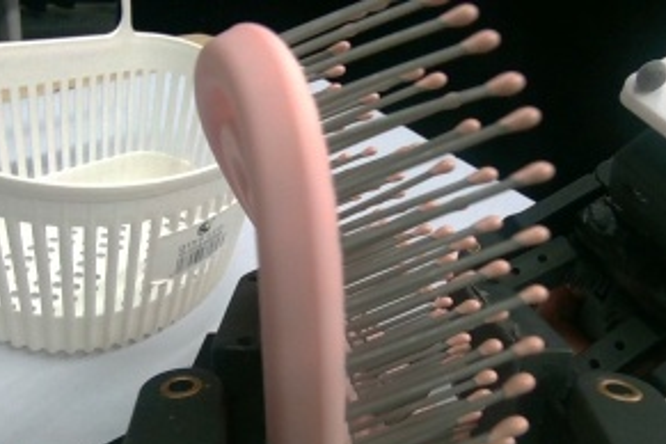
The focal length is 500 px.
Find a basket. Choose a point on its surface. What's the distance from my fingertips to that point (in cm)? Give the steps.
Where the fingertips would meet: pixel (367, 307), depth: about 11.4 cm
Basket: pixel (74, 213), depth: about 16.9 cm
Ahead = object depth - fingertip depth = 16.9 - 11.4 = 5.5 cm
Right of the fingertips: about -9.5 cm
Down from the fingertips: about -2.8 cm
Total distance = sqrt(ahead^2 + right^2 + down^2) = sqrt(5.5^2 + (-9.5)^2 + (-2.8)^2) = 11.3 cm
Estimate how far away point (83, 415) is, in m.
0.214
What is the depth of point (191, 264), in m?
0.226
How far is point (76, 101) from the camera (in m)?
0.253
